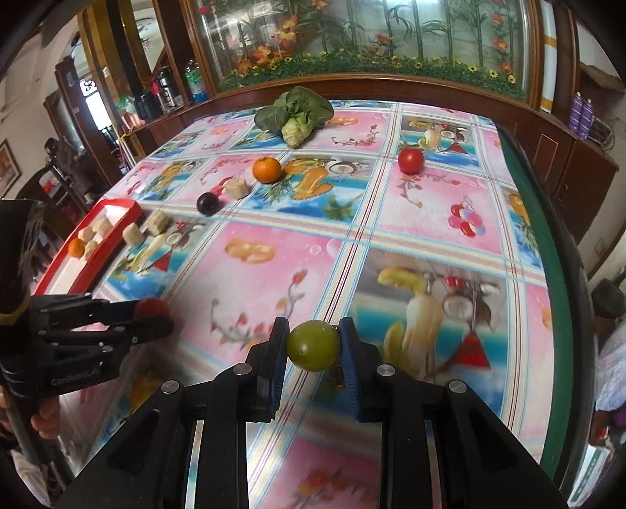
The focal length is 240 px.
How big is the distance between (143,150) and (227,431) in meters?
2.377

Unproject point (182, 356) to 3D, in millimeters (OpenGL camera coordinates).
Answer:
(-97, -72, -152)

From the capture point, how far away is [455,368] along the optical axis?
11.8 centimetres

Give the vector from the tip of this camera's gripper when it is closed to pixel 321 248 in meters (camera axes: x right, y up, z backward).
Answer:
(0.007, 0.047, -0.066)

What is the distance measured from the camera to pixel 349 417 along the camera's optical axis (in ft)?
0.375

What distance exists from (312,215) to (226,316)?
11.9 cm

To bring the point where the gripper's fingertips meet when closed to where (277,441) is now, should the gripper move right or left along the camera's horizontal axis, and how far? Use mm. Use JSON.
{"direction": "left", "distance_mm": 20}

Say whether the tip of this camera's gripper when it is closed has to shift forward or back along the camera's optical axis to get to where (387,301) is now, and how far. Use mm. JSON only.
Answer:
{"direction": "forward", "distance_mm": 27}

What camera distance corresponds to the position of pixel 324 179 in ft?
0.851

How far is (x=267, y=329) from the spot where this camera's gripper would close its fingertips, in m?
0.044

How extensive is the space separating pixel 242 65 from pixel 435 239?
1444 millimetres

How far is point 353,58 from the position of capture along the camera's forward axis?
2.698 ft

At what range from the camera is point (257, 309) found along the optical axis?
0.169m

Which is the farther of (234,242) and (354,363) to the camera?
(234,242)

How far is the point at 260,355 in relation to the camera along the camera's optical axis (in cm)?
8.3

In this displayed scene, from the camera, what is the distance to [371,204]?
0.727ft

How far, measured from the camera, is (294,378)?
0.134 m

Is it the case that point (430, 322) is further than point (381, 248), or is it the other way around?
point (381, 248)

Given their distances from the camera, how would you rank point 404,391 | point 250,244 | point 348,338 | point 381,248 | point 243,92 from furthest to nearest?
point 243,92
point 250,244
point 381,248
point 348,338
point 404,391

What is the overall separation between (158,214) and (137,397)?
0.204m

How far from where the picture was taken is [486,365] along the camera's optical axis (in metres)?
0.113

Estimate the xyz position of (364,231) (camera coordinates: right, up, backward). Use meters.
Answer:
(0.045, 0.025, -0.200)

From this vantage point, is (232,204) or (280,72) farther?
(280,72)

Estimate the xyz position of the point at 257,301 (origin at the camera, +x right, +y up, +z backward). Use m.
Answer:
(-0.040, -0.030, -0.174)

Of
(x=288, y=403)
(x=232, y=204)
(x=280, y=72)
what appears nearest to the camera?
(x=288, y=403)

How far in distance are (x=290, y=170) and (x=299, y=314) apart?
19.3cm

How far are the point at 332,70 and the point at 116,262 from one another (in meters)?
1.189
